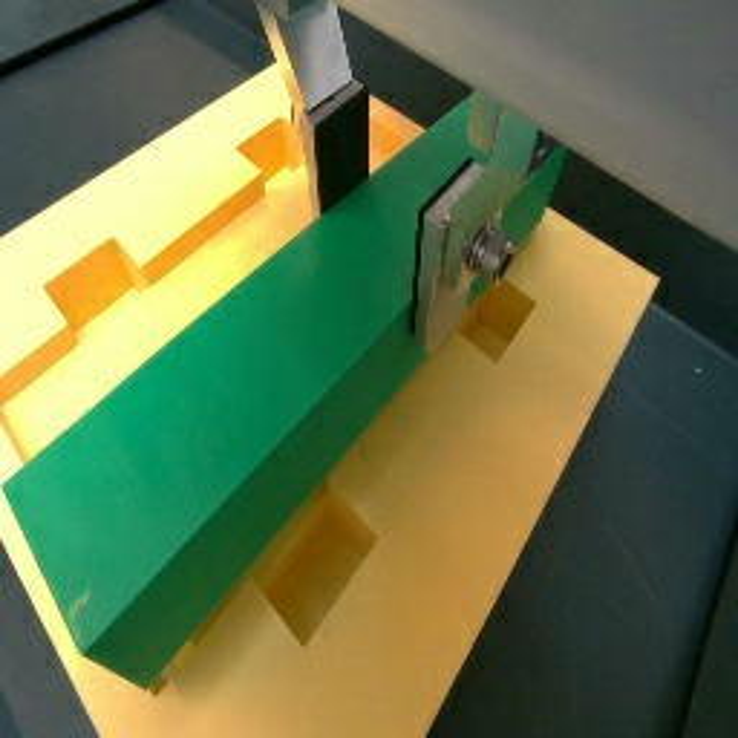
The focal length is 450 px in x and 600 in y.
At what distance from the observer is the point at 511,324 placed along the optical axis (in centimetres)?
20.4

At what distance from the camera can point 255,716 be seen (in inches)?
4.64

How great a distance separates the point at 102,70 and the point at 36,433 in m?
0.30

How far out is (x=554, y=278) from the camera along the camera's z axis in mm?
195

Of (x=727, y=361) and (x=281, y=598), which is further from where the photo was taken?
(x=727, y=361)

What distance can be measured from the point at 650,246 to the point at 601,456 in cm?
10.3

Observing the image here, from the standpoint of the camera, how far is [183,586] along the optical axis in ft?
0.33

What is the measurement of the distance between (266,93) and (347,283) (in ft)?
0.57

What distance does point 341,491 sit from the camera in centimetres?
14.8

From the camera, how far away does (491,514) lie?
0.14 metres

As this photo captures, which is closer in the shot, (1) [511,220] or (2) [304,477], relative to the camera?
(2) [304,477]

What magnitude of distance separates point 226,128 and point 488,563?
0.21 m

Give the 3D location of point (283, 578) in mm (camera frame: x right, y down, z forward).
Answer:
(-27, 56, 160)

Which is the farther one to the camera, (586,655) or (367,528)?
(586,655)

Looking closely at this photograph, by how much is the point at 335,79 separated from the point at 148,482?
0.10 metres

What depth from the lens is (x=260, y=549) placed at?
0.399ft

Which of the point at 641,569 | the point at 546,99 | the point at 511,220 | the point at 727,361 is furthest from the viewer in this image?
the point at 727,361

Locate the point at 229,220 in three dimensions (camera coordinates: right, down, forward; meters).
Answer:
(-0.065, -0.055, 0.222)

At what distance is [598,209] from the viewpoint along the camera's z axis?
263 mm

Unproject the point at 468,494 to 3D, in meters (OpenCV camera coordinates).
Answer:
(0.036, 0.031, 0.148)

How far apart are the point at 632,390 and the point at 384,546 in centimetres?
16.8

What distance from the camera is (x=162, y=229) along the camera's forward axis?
0.20 meters

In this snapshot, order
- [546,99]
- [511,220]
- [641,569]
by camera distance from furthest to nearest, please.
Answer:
1. [641,569]
2. [511,220]
3. [546,99]
